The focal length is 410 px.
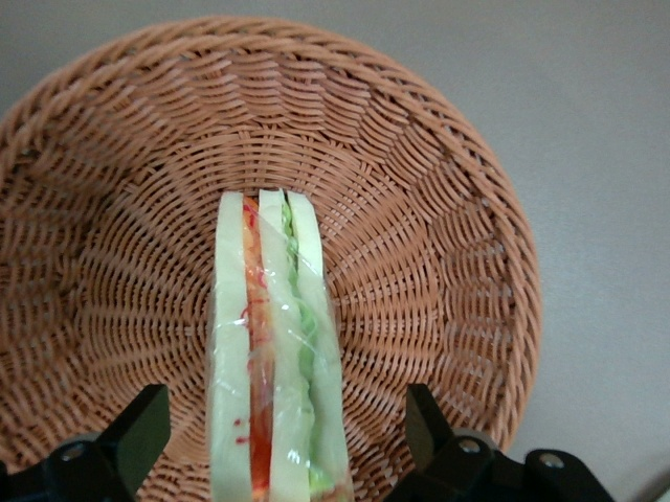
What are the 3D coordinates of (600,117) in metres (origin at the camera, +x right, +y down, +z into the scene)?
(0.155, -0.082, 0.238)

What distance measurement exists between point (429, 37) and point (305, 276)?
6.23 inches

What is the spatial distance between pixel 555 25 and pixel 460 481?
0.249m

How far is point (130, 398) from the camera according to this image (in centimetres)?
24.0

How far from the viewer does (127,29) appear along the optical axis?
227mm

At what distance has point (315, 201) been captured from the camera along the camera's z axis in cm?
22.7

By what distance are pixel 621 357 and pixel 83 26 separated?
380mm

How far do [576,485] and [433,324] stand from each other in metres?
0.153

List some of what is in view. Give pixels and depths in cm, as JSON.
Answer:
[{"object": "sandwich", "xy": [274, 346], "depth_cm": 15.1}, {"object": "round reddish-brown wicker basket", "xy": [419, 178], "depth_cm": 21.5}]

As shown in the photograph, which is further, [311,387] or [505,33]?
[505,33]

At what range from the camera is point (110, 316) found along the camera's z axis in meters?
0.235

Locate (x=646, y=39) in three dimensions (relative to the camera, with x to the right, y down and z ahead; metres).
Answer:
(0.177, -0.124, 0.232)

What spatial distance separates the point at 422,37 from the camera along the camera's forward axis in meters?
0.230

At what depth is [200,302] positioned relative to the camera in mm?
236

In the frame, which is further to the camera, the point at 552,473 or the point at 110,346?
the point at 110,346

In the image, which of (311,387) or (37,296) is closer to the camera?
(311,387)

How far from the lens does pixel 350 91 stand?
0.192 metres

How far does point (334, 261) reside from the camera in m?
0.231
